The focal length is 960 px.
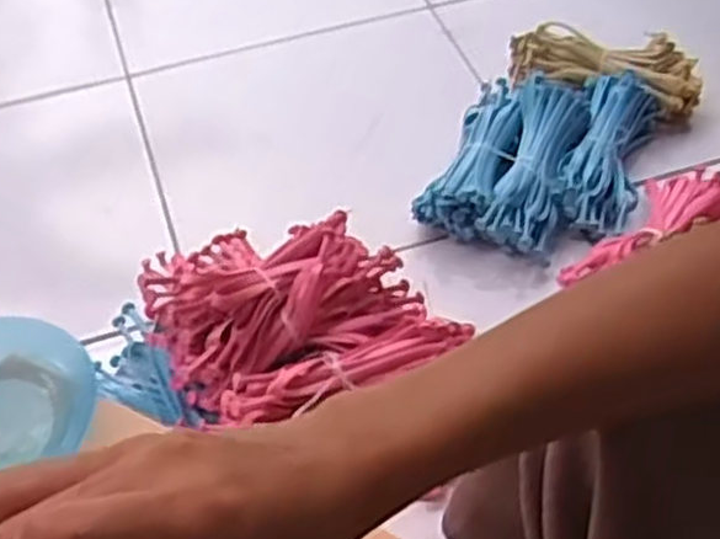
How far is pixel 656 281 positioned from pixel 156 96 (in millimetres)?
998

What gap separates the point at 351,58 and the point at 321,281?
1.522 feet

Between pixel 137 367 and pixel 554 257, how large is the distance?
0.40 metres

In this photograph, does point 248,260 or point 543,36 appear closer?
point 248,260

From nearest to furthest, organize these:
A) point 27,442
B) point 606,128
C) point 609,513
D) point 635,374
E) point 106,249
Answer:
point 635,374 → point 609,513 → point 27,442 → point 606,128 → point 106,249

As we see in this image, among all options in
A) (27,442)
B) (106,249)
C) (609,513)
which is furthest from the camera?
(106,249)

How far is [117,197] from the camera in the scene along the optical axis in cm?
223.3

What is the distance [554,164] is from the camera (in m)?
0.93

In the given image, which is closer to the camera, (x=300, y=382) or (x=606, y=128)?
(x=300, y=382)

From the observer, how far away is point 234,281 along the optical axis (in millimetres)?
809

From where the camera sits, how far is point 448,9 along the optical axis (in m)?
1.16

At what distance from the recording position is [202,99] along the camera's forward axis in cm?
124.2

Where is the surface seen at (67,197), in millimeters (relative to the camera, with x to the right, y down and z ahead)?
(-662, -163, 2220)

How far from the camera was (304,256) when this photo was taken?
83.9 cm

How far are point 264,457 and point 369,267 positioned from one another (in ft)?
1.78

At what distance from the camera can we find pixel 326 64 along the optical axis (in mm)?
1201

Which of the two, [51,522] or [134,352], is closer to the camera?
[51,522]

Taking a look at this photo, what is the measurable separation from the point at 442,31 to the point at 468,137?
0.751ft

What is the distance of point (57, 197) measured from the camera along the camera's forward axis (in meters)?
2.21

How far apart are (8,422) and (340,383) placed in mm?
276

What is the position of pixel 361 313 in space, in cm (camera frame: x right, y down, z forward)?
(0.1, 3.7, 82.3)

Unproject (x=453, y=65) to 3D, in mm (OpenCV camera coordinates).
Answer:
(116, -251, 1177)

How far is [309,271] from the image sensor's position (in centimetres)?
82.2
